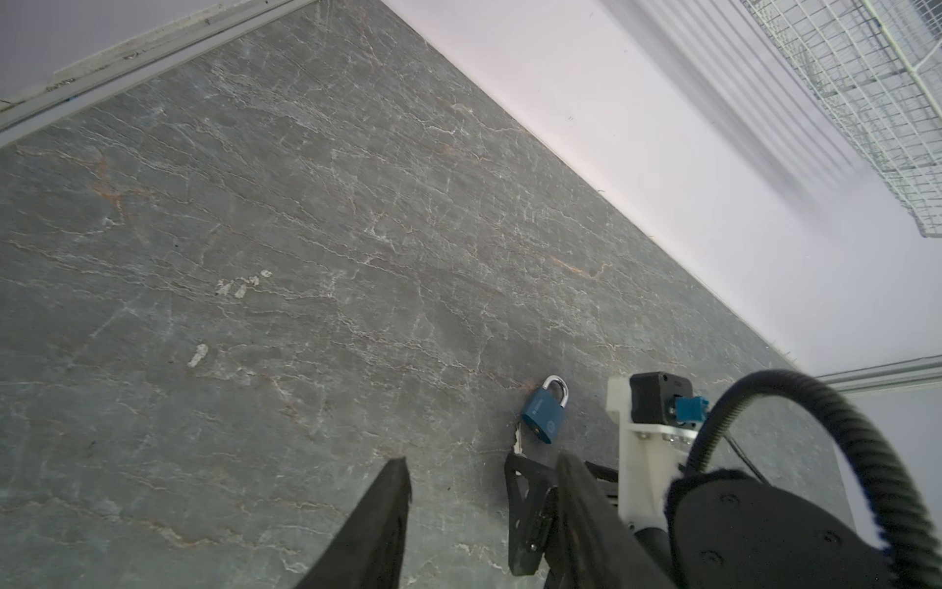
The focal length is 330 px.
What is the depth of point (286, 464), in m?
0.222
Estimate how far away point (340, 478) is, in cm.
23.3
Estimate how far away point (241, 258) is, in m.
0.255
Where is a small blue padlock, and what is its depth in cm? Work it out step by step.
Position in the image: (544, 414)
Endpoints: (530, 398), (564, 416)
Apparent size = sqrt((564 - 530)^2 + (416 - 398)^2) = 38 px
Real size ≈ 4.0 cm
Distance from the camera = focal length * real size / apparent size = 330 * 4.0 / 38 = 34.7 cm
